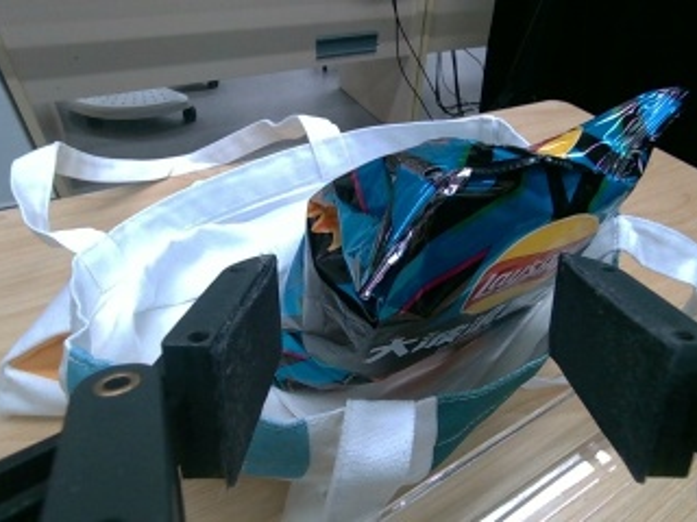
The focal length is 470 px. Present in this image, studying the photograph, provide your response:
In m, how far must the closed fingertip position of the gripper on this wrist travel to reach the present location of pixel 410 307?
0.045

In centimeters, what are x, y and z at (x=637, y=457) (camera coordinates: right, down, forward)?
(4.6, 3.2, 7.3)

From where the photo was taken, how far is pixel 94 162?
1.320 ft

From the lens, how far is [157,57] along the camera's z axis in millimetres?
1262

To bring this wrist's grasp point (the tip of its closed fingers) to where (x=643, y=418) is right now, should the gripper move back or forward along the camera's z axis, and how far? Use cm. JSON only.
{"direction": "back", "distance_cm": 4.2}

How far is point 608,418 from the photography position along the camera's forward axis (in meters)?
0.081

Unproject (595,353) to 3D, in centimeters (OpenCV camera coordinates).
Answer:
(4.5, 1.7, 8.4)

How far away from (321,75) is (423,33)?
768 mm

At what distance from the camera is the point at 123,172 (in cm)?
42.9

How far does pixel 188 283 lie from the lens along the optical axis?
0.312 metres

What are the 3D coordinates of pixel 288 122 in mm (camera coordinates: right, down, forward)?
(-48, -111, 381)

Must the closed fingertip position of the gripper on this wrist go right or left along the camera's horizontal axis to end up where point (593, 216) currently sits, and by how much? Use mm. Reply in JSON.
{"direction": "right", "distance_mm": 71}

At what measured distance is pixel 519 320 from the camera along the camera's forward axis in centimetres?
21.9

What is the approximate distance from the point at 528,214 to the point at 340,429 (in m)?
0.093

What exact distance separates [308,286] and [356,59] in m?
1.431

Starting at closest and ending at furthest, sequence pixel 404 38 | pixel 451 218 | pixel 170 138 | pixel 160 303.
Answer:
pixel 451 218 < pixel 160 303 < pixel 404 38 < pixel 170 138

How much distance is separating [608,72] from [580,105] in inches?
5.33

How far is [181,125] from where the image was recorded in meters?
1.758

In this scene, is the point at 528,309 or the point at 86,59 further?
the point at 86,59

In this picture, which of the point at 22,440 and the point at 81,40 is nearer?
the point at 22,440

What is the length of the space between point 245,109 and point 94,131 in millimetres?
538

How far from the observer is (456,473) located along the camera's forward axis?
0.253m

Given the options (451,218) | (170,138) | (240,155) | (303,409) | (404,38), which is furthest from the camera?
(170,138)

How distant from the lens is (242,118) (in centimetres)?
181.9

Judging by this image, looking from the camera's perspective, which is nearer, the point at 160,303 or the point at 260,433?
the point at 260,433

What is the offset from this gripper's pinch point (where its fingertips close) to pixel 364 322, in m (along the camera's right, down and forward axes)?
(-0.009, 0.014, 0.053)

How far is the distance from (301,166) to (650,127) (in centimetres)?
23.1
